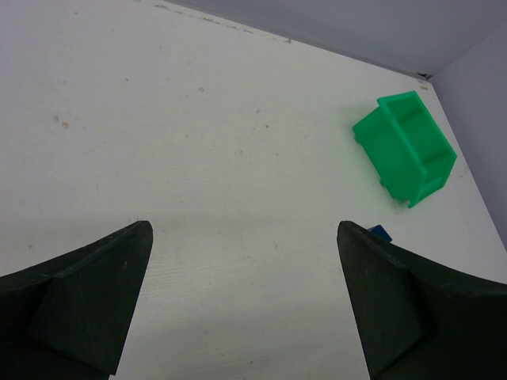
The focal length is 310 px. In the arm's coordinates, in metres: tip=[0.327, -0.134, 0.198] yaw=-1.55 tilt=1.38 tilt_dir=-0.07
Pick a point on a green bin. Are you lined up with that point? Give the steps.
Green bin: at (410, 153)
Going straight down, the gripper lands at: (163, 306)
Gap right in the picture ≈ 0.334 m
Gap up in the picture ≈ 0.238 m
Picture right, in the arm's axes = (cos(yaw), sin(yaw)) = (cos(-1.55), sin(-1.55)) = (0.021, -1.000)
Picture up, in the arm's axes = (-sin(yaw), cos(yaw)) = (1.000, 0.021)
Move = gap right · picture right + gap up · picture up = 0.334 · (0.021, -1.000) + 0.238 · (1.000, 0.021) = (0.245, -0.329) m
Target = tip + move = (0.327, -0.134) + (0.245, -0.329) = (0.572, -0.463) m
Length of the move = √(0.245² + (-0.329)²) = 0.410 m
Lined up (within 0.02 m)? 0.410 ≥ 0.02, so no
